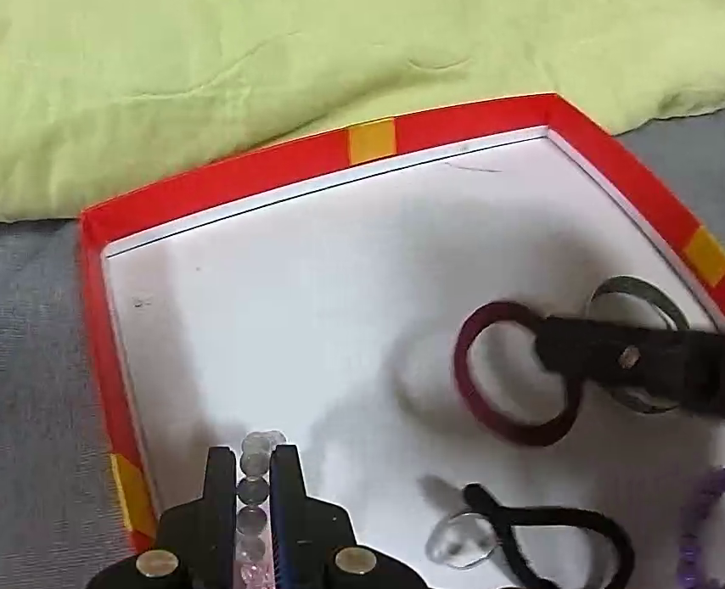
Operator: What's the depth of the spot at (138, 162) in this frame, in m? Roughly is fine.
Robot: 0.21
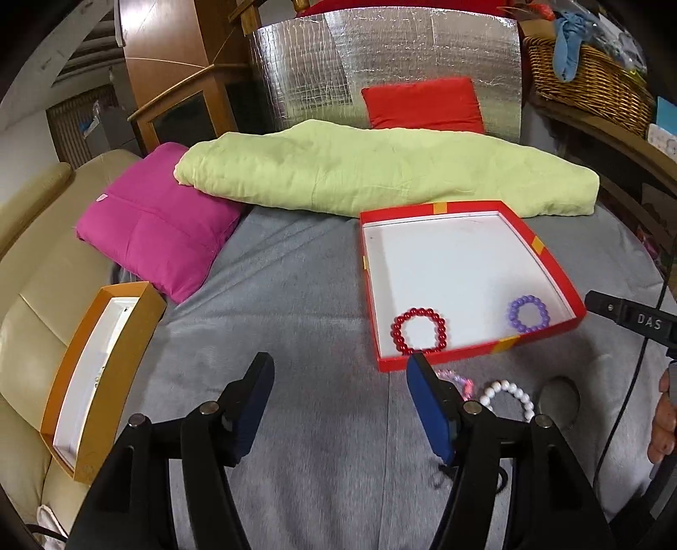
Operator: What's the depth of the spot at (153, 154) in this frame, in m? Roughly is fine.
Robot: 0.48
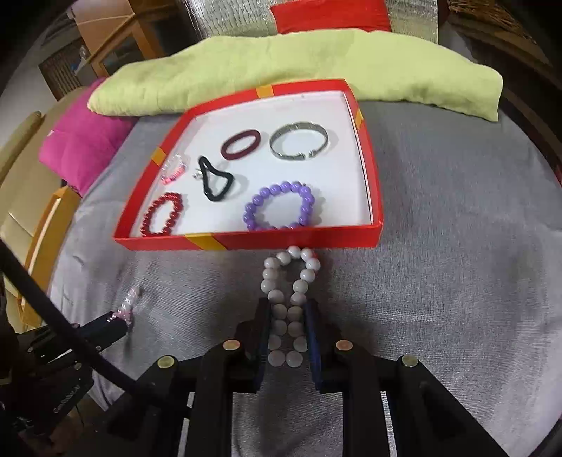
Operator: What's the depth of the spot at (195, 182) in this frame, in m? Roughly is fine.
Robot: 0.22
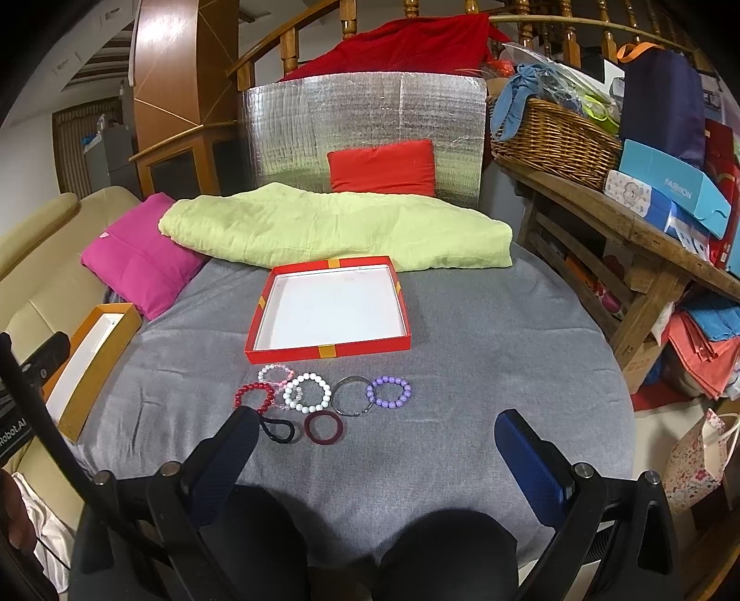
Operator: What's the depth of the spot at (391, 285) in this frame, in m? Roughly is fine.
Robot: 0.58
